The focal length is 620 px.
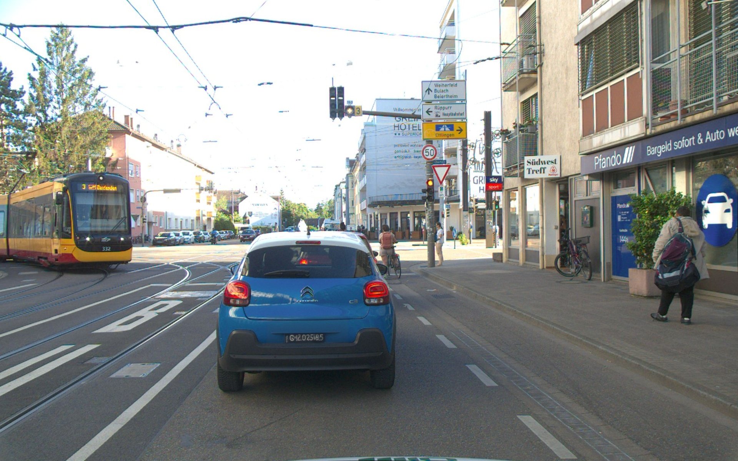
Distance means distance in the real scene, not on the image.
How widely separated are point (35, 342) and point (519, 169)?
14.5 meters

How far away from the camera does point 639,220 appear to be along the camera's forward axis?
1163 cm

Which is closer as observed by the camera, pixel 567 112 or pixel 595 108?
pixel 595 108

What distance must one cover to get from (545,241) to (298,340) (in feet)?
48.5

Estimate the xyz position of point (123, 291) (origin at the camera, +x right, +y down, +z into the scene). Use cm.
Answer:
(-622, 152, 1537)

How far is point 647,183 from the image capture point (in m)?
13.1

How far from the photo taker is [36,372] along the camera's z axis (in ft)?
21.9

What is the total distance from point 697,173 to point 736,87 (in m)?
2.36

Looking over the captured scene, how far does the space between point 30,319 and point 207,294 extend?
13.3 ft

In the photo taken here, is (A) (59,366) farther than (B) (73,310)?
No

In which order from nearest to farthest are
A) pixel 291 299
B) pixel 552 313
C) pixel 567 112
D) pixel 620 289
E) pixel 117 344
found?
pixel 291 299
pixel 117 344
pixel 552 313
pixel 620 289
pixel 567 112

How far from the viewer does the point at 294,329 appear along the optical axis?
5.51 meters

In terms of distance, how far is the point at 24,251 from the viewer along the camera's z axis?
27.7 meters

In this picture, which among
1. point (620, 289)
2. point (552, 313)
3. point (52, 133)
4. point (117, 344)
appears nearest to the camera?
point (117, 344)

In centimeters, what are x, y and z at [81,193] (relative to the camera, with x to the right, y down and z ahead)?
(-1041, -114, 2200)

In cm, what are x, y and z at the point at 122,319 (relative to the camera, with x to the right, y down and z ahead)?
(-428, 150, 1050)

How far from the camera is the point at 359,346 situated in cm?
553

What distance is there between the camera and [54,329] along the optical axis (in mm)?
9607

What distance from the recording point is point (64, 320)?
35.1 feet

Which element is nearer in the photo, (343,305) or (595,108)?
(343,305)

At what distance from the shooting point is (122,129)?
224ft

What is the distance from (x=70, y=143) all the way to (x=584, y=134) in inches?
2326

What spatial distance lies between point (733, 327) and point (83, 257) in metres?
20.1
